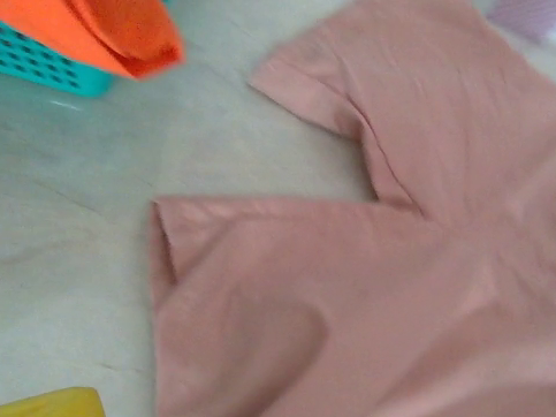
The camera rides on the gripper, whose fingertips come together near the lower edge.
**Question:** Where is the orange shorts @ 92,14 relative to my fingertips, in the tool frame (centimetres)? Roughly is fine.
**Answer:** 10 cm left; 8 cm up; 14 cm forward.

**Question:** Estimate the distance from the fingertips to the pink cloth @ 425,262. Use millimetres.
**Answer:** Around 292 mm.

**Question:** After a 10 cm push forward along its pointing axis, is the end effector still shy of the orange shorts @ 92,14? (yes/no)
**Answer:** Yes.

